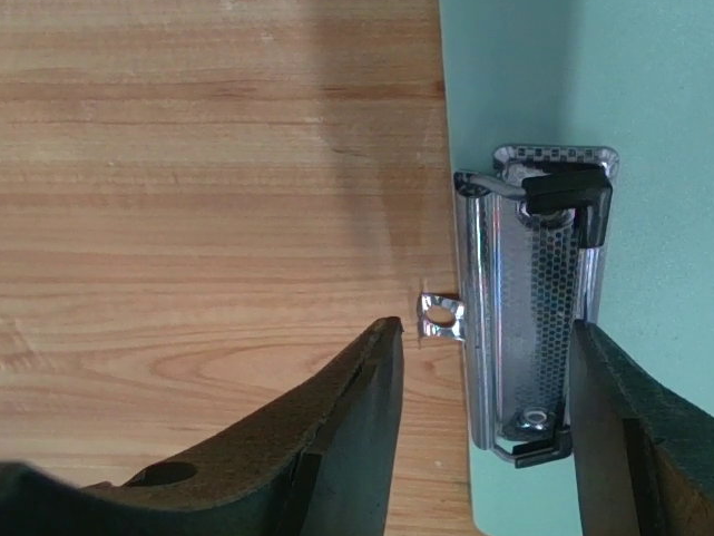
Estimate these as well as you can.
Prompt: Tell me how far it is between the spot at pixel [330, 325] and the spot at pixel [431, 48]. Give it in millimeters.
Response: Roughly 80 millimetres

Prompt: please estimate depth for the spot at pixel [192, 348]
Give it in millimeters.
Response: Roughly 195 millimetres

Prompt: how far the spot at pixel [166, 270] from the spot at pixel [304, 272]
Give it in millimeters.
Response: Roughly 32 millimetres

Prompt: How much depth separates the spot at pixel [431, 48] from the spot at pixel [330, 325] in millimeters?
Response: Roughly 60 millimetres

